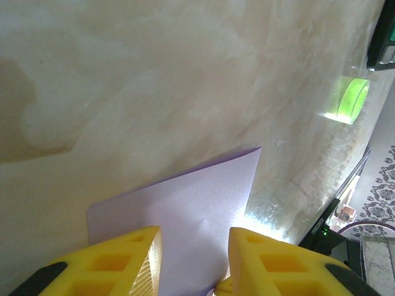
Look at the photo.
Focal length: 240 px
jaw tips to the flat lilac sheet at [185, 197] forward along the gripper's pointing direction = 20 millimeters
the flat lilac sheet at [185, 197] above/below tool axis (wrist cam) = up 4 millimeters
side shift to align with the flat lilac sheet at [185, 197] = left 5 millimeters
